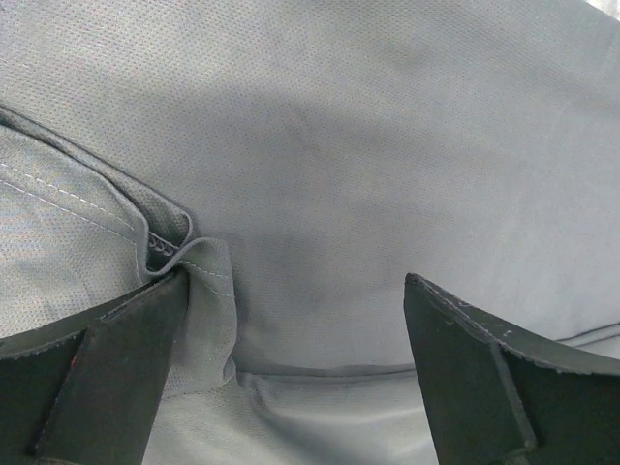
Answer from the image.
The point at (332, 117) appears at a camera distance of 0.156 metres.
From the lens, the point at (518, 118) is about 0.188 metres away.
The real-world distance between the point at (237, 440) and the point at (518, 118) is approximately 0.210 metres.
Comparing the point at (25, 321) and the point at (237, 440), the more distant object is the point at (237, 440).
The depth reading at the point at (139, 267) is 0.143 metres.
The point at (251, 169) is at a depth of 0.151 metres.
